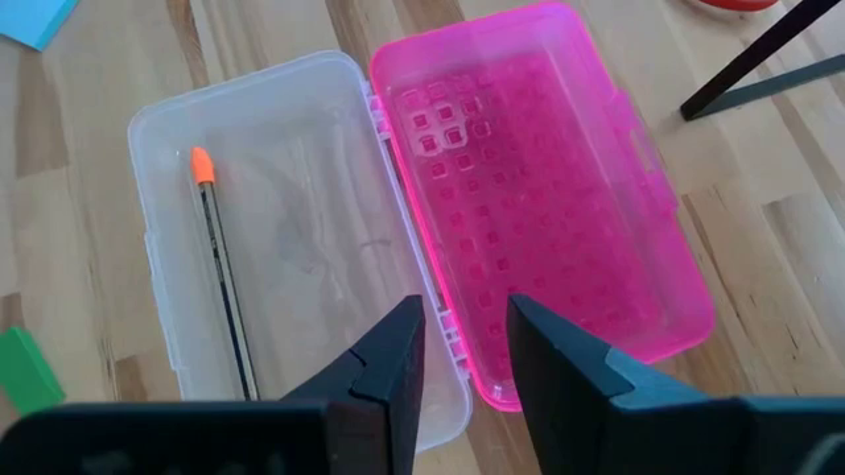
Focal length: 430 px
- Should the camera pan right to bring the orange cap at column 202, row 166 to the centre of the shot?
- No.
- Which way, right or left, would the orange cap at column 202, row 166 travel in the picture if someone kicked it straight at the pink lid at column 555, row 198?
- Right.
